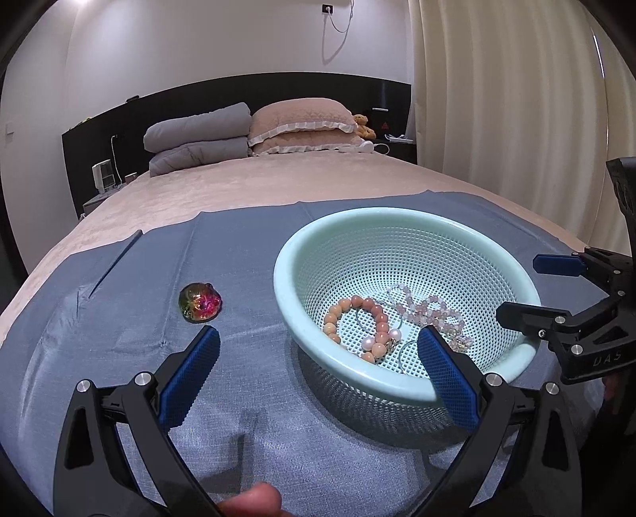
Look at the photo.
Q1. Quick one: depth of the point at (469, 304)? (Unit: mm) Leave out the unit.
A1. 212

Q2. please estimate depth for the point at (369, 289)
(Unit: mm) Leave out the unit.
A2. 243

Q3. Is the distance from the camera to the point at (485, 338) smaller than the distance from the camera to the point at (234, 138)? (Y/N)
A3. Y.

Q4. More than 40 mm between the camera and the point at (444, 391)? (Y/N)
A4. Y.

